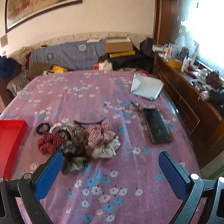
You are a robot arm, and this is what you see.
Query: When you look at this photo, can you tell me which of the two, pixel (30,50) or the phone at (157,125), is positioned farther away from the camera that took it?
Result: pixel (30,50)
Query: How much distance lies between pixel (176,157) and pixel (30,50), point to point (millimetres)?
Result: ~2554 mm
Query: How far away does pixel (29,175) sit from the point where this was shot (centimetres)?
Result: ~5.7 cm
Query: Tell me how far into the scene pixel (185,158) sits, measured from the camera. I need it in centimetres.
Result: ~28.2 cm
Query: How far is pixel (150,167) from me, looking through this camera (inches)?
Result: ~10.8 in
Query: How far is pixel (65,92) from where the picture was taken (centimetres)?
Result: ~54.5 cm
